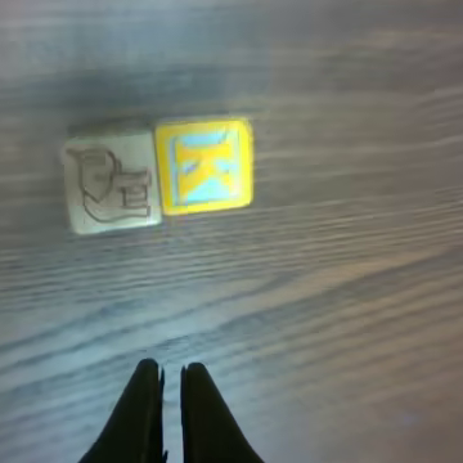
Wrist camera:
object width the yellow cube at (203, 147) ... 1.2 inches
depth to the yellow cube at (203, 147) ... 5.3 inches
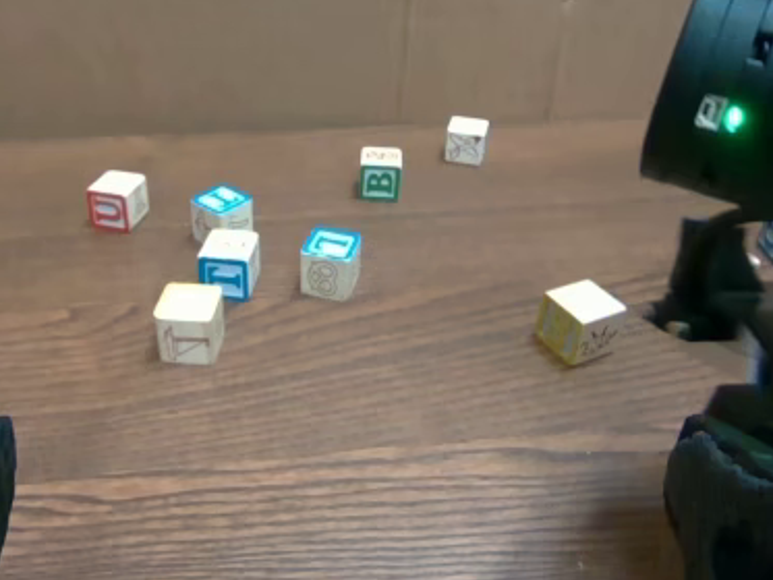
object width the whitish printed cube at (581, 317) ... 1.7 inches
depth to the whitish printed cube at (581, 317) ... 13.4 inches
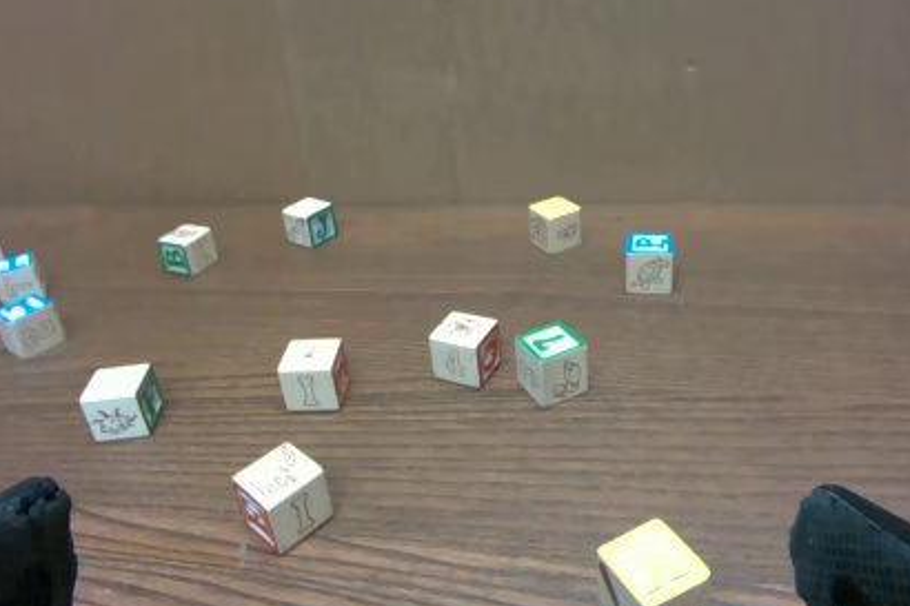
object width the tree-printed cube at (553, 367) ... 1.5 inches
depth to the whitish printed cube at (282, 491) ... 12.5 inches
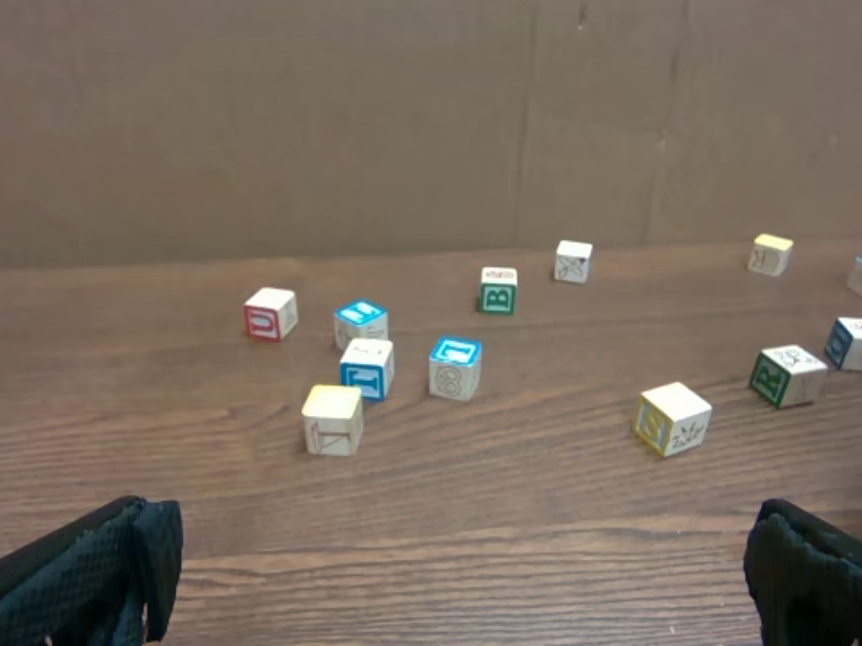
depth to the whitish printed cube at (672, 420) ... 13.3 inches
